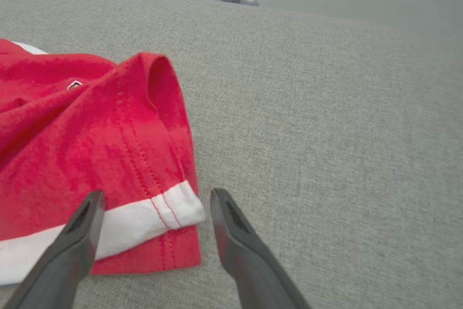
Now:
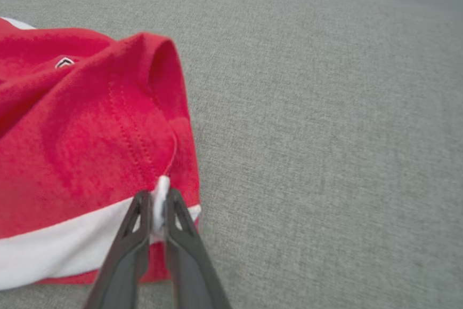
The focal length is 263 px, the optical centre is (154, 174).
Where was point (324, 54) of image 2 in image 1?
[300, 74]
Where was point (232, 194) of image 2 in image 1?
hidden
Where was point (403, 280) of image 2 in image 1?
[367, 269]
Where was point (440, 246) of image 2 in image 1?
[400, 239]
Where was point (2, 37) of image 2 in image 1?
[17, 61]
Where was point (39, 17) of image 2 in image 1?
[45, 40]
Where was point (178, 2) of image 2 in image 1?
[171, 27]
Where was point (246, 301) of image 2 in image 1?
[234, 288]
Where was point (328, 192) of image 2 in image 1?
[303, 195]
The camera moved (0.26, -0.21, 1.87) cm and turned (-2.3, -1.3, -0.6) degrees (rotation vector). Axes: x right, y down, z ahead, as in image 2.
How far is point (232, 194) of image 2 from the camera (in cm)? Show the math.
In image 1: hidden, so can't triangulate
Depth ≈ 12.6 cm
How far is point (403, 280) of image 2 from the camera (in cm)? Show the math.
In image 1: (367, 269)
Lens distortion: too large to triangulate
Depth ≈ 10.4 cm
